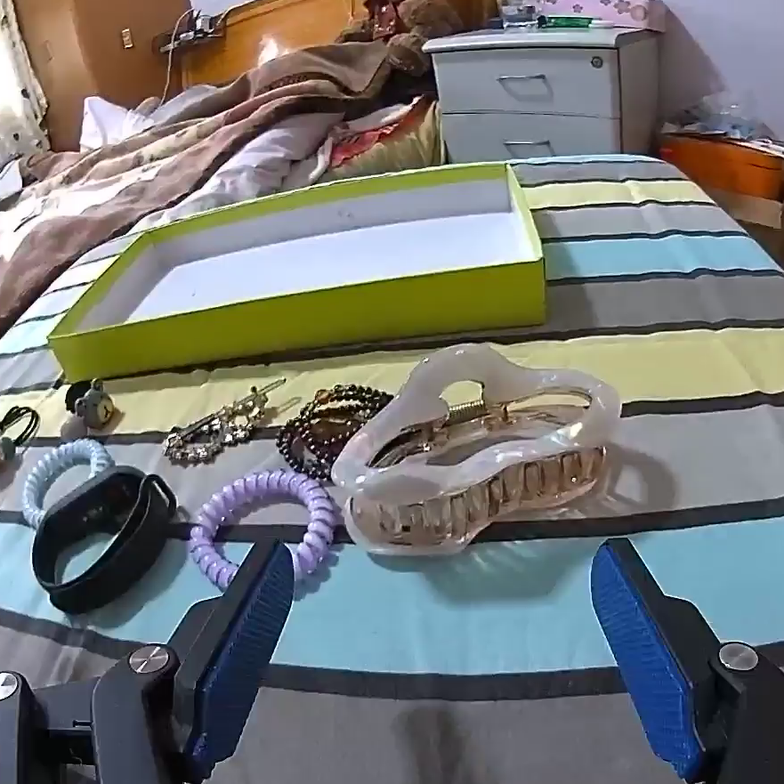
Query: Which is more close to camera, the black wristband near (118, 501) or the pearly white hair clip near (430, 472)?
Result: Closer: the pearly white hair clip
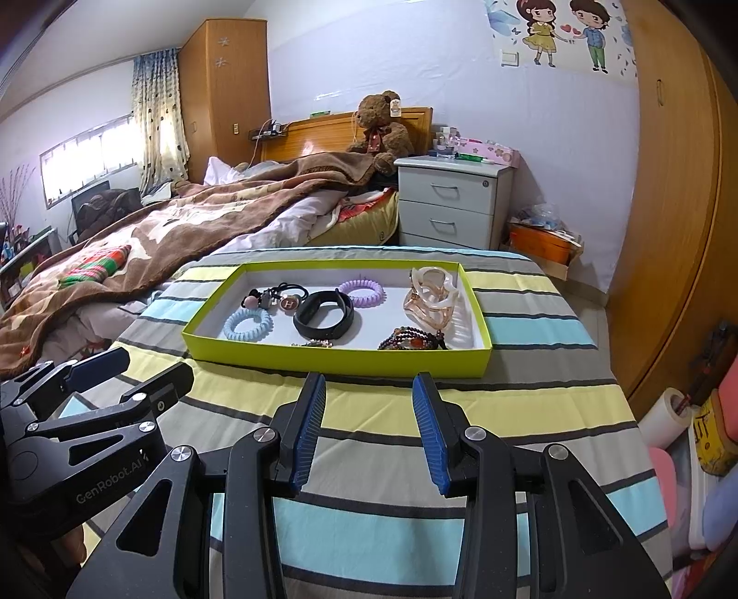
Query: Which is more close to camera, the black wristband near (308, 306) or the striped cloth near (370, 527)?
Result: Closer: the striped cloth
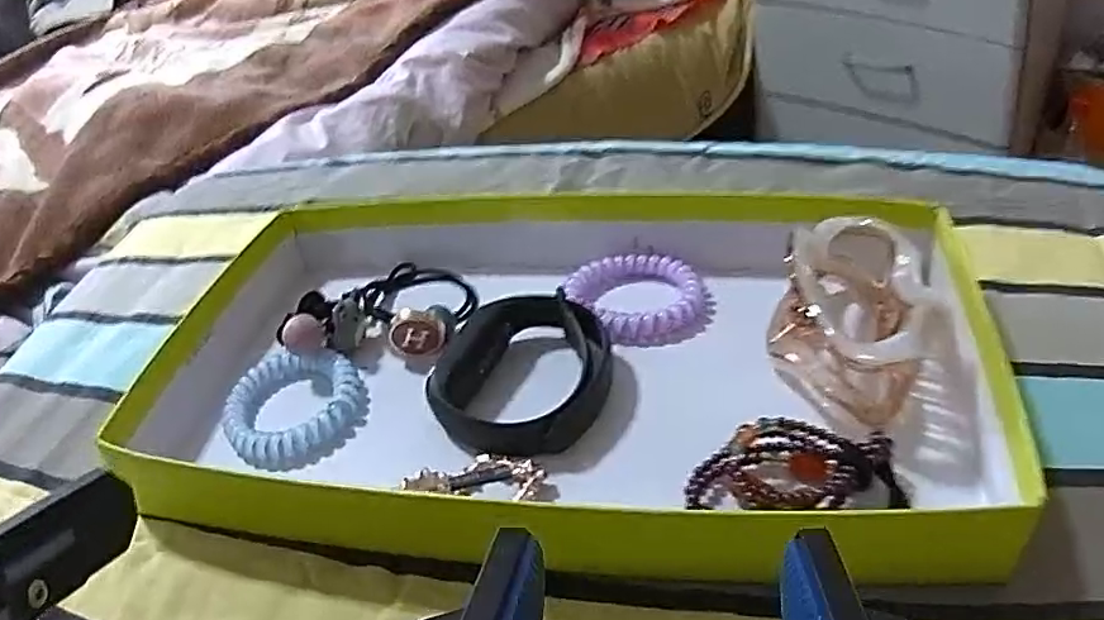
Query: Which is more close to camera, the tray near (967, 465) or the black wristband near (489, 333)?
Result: Closer: the tray
